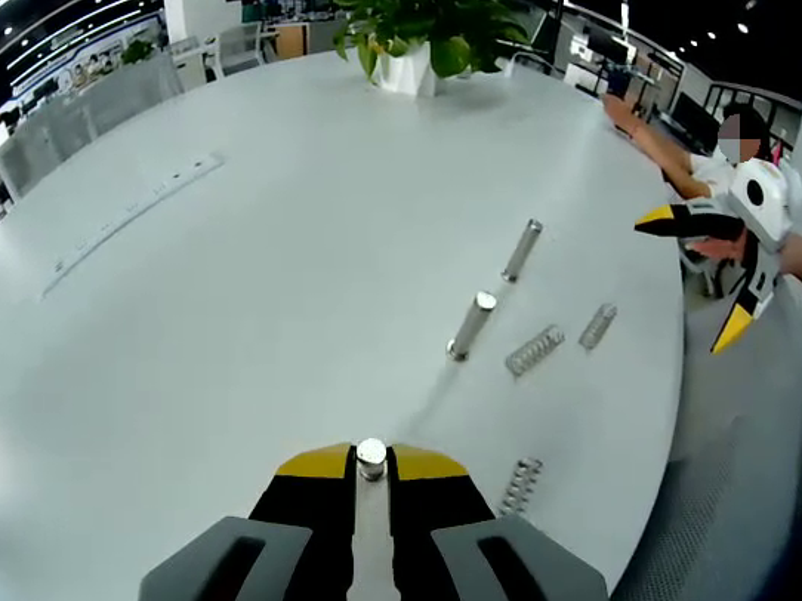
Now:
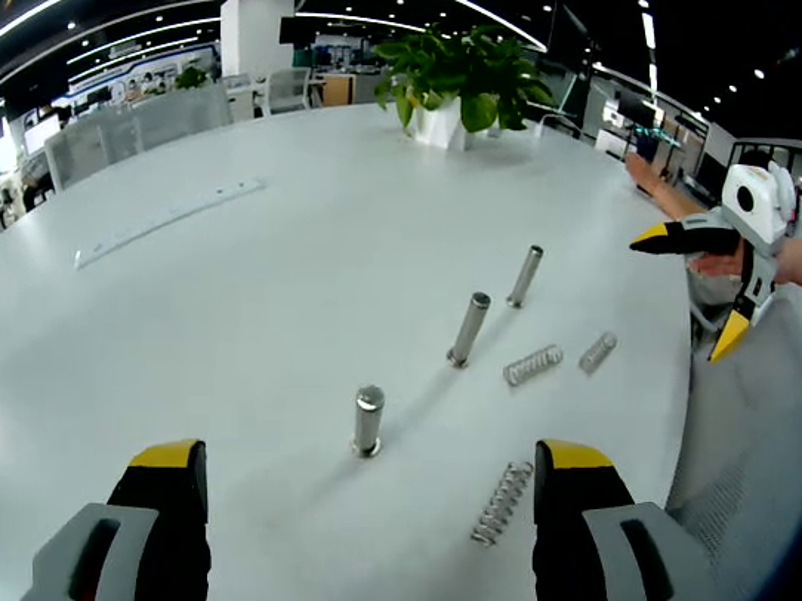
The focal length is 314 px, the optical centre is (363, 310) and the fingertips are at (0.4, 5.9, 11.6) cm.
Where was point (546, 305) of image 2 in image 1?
[541, 277]
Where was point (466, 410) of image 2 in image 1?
[473, 407]
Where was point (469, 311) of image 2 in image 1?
[472, 311]
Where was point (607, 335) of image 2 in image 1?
[606, 306]
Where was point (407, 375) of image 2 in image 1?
[409, 373]
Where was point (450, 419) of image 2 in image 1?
[458, 419]
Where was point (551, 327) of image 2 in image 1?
[549, 303]
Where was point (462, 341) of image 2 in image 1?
[463, 336]
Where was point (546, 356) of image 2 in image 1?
[548, 338]
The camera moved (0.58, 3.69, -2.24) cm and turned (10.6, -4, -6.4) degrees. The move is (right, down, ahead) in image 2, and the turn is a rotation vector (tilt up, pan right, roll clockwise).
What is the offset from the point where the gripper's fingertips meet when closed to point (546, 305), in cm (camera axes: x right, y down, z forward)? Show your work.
Match in image 1: (541, 277)
Lens distortion: significant, but it mostly cancels in the depth
Without the rotation = (541, 277) rotated by (-10.6, 4, 6.4) degrees = (571, 357)
Parallax in y = 357 − 305 = 52 px
Pixels from centre = 357 − 310 = 47 px
Depth = (focal length × move down − pixels from centre × move ahead) ÷ parallax = (314 × 3.69 − 47 × (-2.24)) ÷ 52 = (1158.66 − (-105.28)) ÷ 52 = 1263.94 ÷ 52 = 24.3 cm
Right of the camera ≈ 16.2 cm
Down from the camera ≈ -0.4 cm
From the fingertips = (right, down, depth) − fingertips = (16.2, -0.4, 24.3) − (0.4, 5.9, 11.6) = (15.8, -6.3, 12.7) cm
Between the fingers? no
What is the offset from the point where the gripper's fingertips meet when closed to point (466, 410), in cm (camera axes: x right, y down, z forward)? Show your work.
Match in image 1: (473, 407)
Lens distortion: small
Without the rotation = (473, 407) rotated by (-10.6, 4, 6.4) degrees = (492, 494)
Parallax in y = 494 − 410 = 84 px
Pixels from centre = 494 − 310 = 184 px
Depth = (focal length × move down − pixels from centre × move ahead) ÷ parallax = (314 × 3.69 − 184 × (-2.24)) ÷ 84 = (1158.66 − (-412.16)) ÷ 84 = 1570.82 ÷ 84 = 18.7 cm
Right of the camera ≈ 6.6 cm
Down from the camera ≈ 6.5 cm
From the fingertips = (right, down, depth) − fingertips = (6.6, 6.5, 18.7) − (0.4, 5.9, 11.6) = (6.2, 0.6, 7.1) cm
Between the fingers? no
